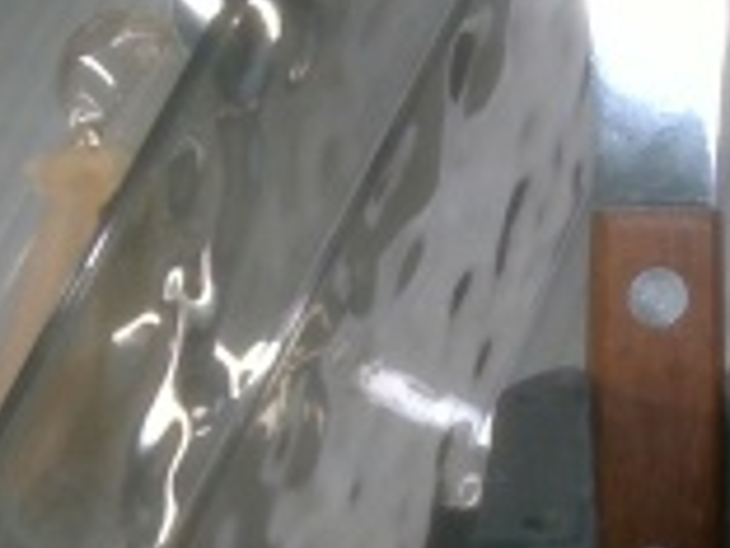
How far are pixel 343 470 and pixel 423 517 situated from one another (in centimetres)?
3.4

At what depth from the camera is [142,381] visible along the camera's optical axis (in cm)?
17.2

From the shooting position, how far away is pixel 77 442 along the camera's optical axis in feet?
0.532

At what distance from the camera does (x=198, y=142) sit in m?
0.172

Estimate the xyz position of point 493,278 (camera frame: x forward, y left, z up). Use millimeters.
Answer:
(187, -24, -1)

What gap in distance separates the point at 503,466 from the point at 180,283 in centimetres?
10.6

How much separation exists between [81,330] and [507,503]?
0.331ft

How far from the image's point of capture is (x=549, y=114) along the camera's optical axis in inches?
7.55

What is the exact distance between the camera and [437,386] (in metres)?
0.180

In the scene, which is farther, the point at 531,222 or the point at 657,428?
the point at 531,222

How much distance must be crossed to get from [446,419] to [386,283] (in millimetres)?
39

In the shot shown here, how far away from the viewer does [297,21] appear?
188 millimetres

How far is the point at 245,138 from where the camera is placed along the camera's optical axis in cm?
18.3

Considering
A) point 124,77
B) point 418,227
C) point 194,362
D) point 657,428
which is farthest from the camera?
point 124,77

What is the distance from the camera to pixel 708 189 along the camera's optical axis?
85 mm

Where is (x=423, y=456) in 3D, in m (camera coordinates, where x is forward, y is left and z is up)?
(0.181, -0.011, -0.033)

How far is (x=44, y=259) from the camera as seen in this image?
0.252 meters

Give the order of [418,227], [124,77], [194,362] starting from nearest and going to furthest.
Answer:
1. [418,227]
2. [194,362]
3. [124,77]

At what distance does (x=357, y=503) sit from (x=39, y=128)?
0.167 meters

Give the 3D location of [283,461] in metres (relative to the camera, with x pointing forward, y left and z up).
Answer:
(0.145, 0.011, -0.026)

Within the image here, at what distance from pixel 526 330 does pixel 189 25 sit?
0.120 meters

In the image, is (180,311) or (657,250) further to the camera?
(180,311)

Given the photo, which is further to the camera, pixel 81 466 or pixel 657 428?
pixel 81 466
